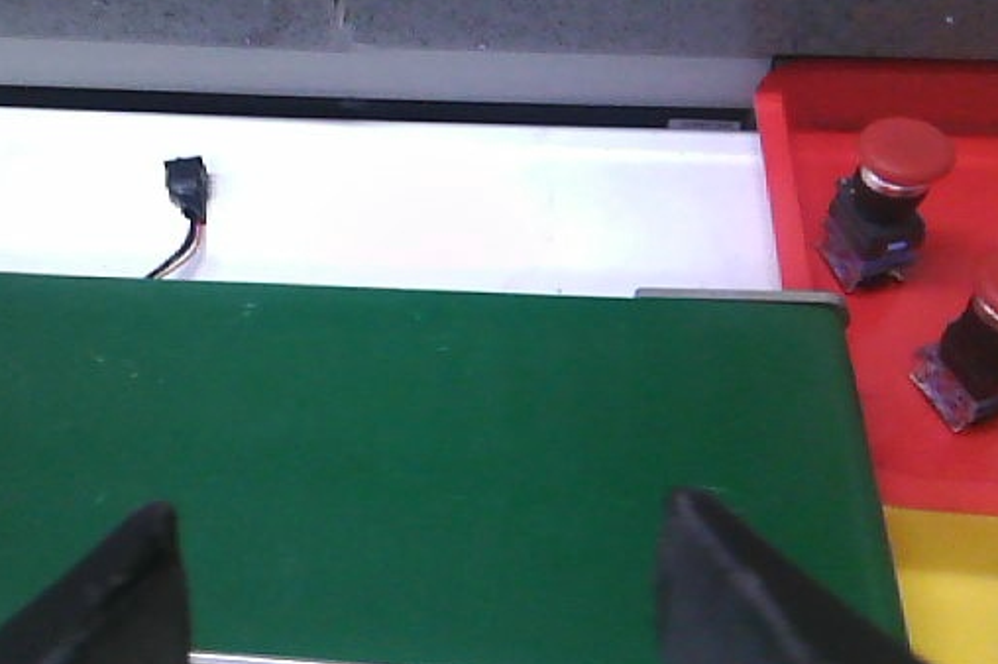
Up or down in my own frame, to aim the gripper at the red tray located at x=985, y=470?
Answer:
Move down.
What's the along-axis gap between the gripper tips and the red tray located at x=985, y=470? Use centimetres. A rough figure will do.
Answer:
25 centimetres forward.
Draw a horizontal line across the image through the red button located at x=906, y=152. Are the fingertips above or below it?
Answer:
The fingertips appear below the red button located at x=906, y=152 in the image.
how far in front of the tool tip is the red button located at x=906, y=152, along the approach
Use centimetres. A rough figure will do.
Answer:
Roughly 30 centimetres ahead of the tips.
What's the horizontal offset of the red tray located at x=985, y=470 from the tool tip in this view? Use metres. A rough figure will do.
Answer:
Close to 0.23 metres to the right.
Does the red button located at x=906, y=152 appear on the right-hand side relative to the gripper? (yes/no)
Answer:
yes
